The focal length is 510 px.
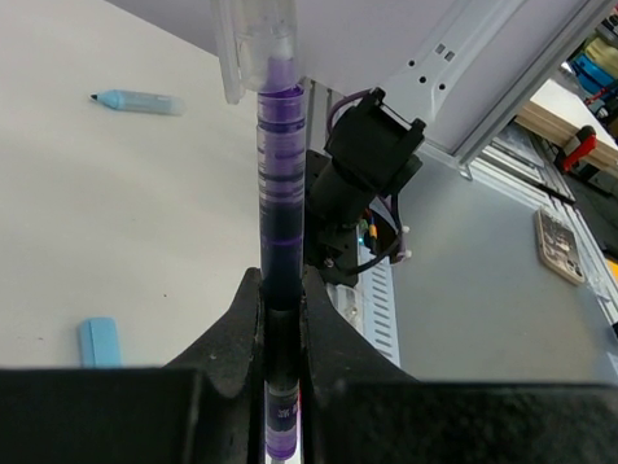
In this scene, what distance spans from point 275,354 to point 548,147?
3.790ft

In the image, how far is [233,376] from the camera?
7.5cm

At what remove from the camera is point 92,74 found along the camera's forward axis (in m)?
0.534

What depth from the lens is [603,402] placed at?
0.035m

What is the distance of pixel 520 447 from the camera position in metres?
0.033

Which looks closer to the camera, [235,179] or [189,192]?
[189,192]

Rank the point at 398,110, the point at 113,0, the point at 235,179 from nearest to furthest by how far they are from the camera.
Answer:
1. the point at 398,110
2. the point at 235,179
3. the point at 113,0

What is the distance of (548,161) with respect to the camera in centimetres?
107.4

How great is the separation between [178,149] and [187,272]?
0.159 metres

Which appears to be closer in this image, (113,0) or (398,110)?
(398,110)

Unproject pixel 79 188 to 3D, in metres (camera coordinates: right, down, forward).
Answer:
(-0.196, -0.037, 0.425)

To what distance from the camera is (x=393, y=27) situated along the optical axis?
73.4 cm

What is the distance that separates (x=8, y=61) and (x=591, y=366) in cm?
74.0

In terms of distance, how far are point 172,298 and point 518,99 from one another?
0.637 meters

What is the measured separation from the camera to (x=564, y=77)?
1340 millimetres

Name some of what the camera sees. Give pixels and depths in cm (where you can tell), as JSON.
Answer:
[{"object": "clear cap", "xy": [255, 34]}, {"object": "purple pen", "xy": [281, 189], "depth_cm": 10.4}]

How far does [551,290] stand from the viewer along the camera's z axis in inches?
28.06

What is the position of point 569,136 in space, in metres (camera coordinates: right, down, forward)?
(0.542, -0.199, 1.068)
